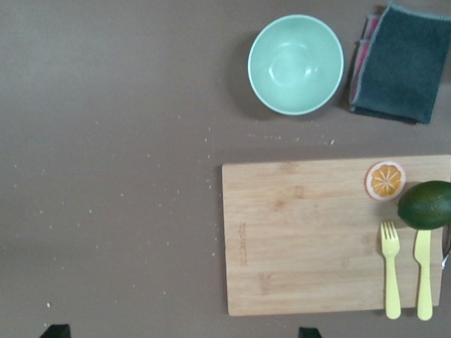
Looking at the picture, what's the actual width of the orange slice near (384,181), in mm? My estimate is 56 millimeters.
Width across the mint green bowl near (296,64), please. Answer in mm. About 118 millimeters across.
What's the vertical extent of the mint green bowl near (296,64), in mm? It's 46 millimeters tall.
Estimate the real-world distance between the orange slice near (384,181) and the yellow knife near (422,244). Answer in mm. Roughly 115 millimeters in a straight line.
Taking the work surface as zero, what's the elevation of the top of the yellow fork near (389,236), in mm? It reaches 25 millimeters.
